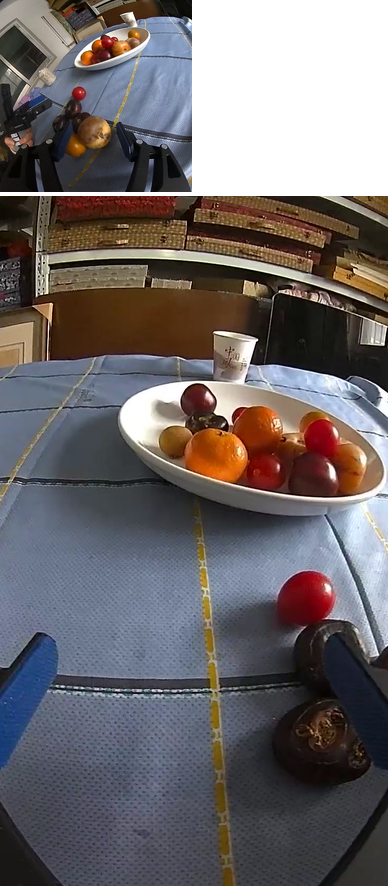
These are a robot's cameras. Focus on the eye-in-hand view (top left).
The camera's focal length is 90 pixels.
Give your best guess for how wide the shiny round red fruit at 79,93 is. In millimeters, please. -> 31
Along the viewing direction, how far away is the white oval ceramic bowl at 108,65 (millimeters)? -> 182
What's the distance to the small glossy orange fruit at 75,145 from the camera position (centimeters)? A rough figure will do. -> 11
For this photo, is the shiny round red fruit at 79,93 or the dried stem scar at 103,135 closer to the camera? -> dried stem scar
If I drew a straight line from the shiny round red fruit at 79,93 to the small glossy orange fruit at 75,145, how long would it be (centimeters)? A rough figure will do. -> 11
